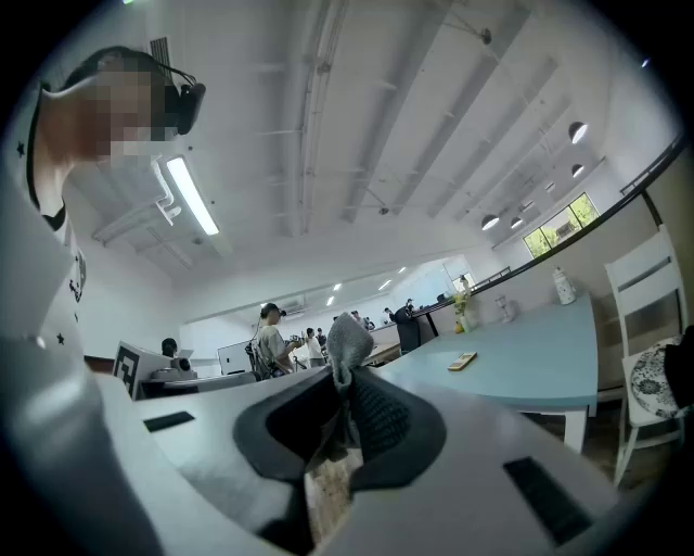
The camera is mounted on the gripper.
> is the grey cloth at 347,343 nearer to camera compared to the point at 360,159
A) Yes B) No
A)
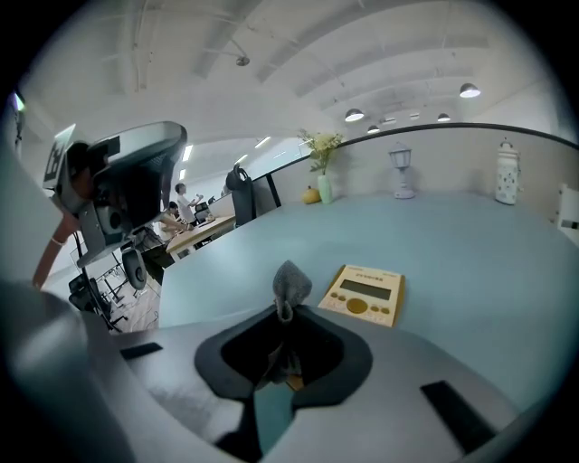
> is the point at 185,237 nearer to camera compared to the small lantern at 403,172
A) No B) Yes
A)
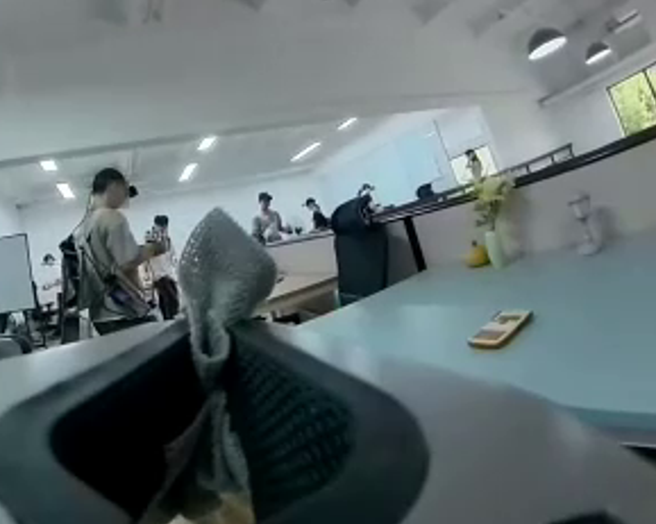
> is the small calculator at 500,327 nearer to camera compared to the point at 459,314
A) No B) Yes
B)
